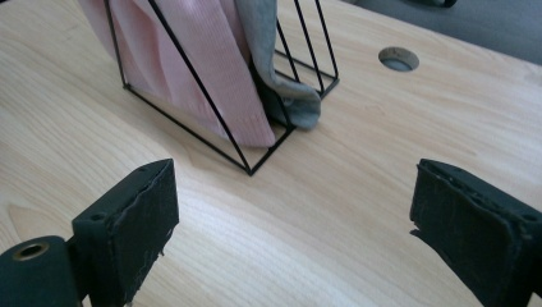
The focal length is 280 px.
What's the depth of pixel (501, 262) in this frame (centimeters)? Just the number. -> 6.1
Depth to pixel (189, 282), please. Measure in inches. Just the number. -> 8.0
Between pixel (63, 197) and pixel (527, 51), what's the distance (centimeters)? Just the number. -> 176.8
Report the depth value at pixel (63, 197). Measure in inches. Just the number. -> 9.5
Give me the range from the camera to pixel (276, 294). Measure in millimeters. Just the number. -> 198
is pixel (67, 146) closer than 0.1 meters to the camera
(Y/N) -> N
